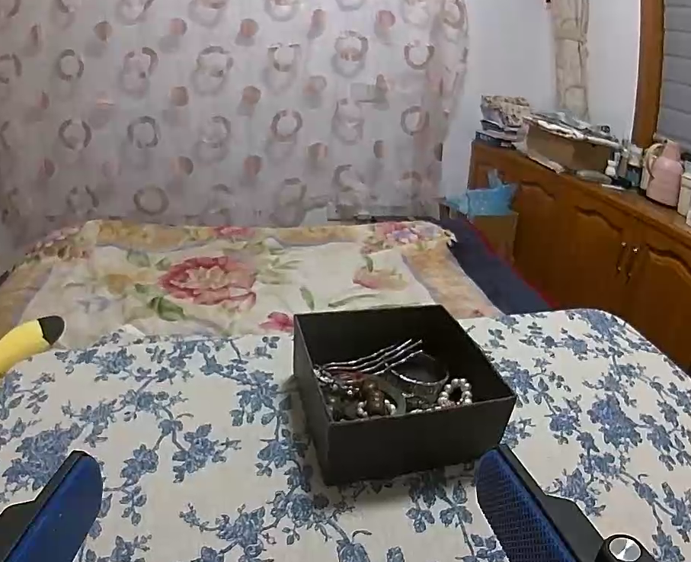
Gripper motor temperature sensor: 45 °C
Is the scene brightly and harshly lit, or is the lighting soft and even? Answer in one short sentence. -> The lighting is soft and fairly even.
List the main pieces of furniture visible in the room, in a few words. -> Bed, cloth-covered table, wooden cabinets
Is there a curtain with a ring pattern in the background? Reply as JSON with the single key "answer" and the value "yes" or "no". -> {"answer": "yes"}
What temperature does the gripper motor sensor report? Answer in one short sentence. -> The gripper motor sensor reports 45 °C.
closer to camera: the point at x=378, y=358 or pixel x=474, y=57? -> point at x=378, y=358
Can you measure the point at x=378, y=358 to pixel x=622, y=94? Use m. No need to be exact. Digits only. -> 2.1
